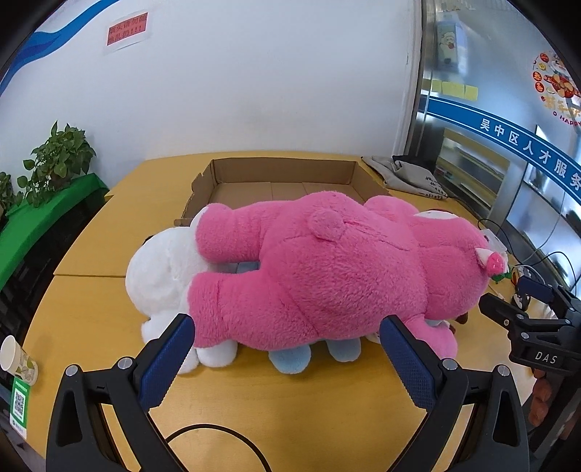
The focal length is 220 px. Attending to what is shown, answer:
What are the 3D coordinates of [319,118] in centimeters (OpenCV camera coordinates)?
(15.0, -61.8, 91.1)

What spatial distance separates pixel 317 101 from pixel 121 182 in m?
0.921

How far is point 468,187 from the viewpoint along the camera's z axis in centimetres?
72.0

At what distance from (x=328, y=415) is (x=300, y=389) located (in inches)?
1.92

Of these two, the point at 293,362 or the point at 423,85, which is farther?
the point at 423,85

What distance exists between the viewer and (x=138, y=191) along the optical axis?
61.8 cm

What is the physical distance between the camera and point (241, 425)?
19.2 centimetres

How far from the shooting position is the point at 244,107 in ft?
2.735

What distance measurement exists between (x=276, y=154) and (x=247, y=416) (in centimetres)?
96.0

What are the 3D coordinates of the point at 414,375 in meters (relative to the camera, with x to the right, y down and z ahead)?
(0.050, 0.049, 0.067)

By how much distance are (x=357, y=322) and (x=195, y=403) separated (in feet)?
0.693

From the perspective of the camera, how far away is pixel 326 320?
17.0 cm

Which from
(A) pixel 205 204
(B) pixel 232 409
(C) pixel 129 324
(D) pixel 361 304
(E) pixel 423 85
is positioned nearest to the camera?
(D) pixel 361 304

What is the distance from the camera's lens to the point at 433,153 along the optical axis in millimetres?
903

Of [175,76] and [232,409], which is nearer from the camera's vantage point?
[232,409]

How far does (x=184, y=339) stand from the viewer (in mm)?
94

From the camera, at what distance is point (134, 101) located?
2.238 feet

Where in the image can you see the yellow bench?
[91, 254]
